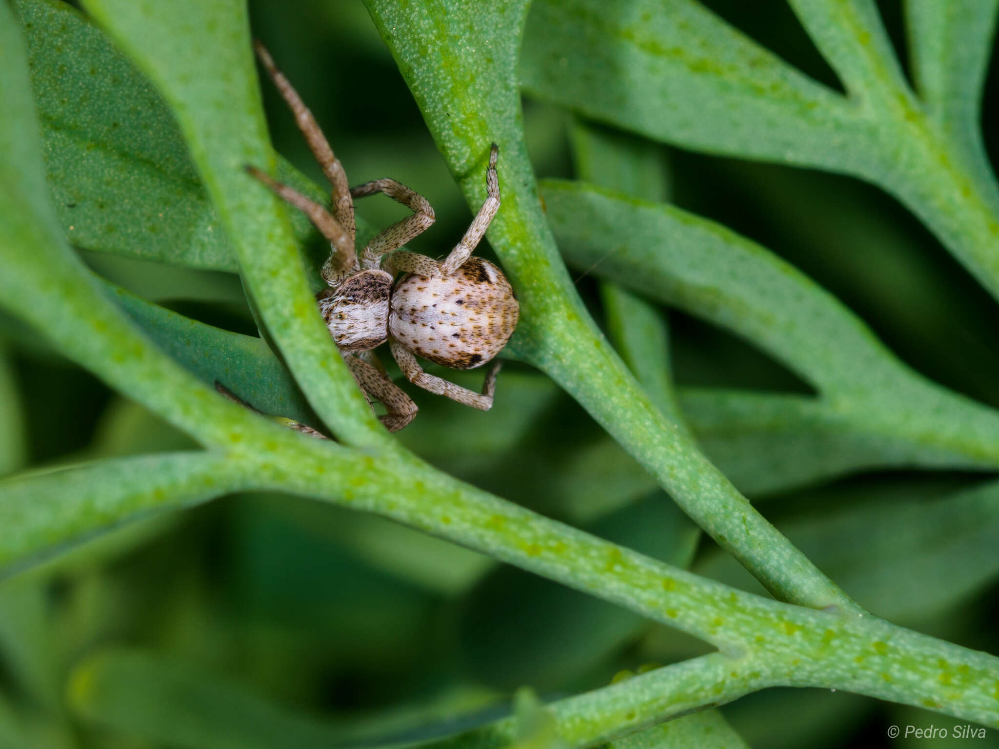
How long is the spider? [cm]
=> 1.3
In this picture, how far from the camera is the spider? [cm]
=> 3.8
